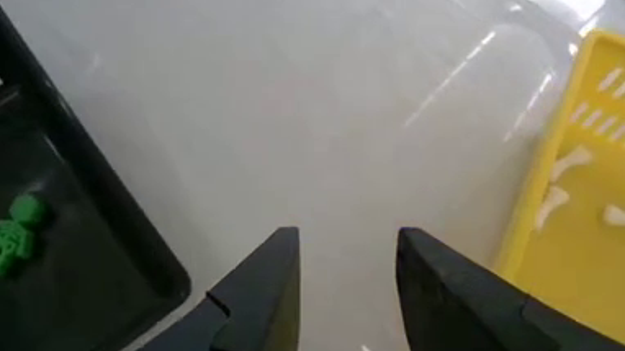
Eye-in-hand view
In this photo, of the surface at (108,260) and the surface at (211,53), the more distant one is the surface at (211,53).
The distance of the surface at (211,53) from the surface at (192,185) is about 0.070 metres.
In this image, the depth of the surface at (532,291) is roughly 0.228 metres.
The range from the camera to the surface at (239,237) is 0.234 metres.
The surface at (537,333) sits 0.066 metres from the camera.
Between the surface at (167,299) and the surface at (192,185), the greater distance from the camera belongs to the surface at (192,185).
